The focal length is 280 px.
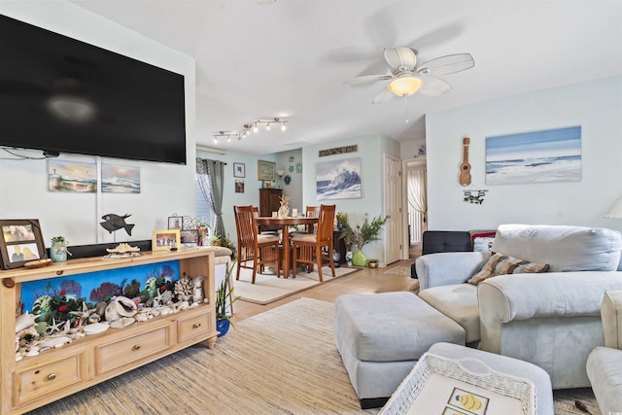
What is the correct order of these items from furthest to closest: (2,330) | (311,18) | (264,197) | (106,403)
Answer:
(264,197) → (311,18) → (106,403) → (2,330)

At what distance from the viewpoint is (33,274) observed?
1313 mm

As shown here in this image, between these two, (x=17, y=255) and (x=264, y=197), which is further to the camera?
(x=264, y=197)

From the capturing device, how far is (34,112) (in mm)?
1521

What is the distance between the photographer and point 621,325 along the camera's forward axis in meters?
1.17

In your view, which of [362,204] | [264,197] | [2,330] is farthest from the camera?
[264,197]

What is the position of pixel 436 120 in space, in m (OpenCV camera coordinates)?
(1.73, -1.20, 3.86)

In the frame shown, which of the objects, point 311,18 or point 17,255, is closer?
point 17,255

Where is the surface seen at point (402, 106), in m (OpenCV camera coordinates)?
(1.21, -1.33, 3.71)

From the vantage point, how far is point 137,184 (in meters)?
2.02

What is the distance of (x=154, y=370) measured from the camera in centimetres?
182

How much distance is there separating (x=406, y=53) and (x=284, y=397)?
234 cm

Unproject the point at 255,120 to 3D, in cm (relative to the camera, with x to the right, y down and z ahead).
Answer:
(-82, -128, 412)

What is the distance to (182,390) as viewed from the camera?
63.6 inches

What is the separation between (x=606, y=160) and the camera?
114 inches

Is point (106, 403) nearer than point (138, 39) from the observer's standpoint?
Yes

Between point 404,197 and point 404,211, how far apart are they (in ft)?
0.94

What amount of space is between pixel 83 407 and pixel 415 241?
832 cm

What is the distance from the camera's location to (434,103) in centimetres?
356

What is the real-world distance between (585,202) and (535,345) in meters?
2.46

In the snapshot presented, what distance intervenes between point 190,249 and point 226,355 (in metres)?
0.80

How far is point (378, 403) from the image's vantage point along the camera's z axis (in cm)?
144

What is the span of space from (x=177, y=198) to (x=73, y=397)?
1346 millimetres
